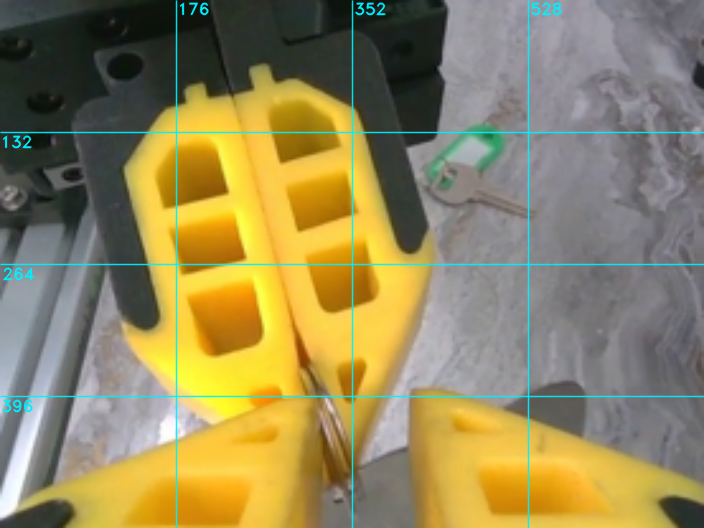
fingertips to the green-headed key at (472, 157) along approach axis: 26 cm.
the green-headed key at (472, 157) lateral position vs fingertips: Right by 6 cm.
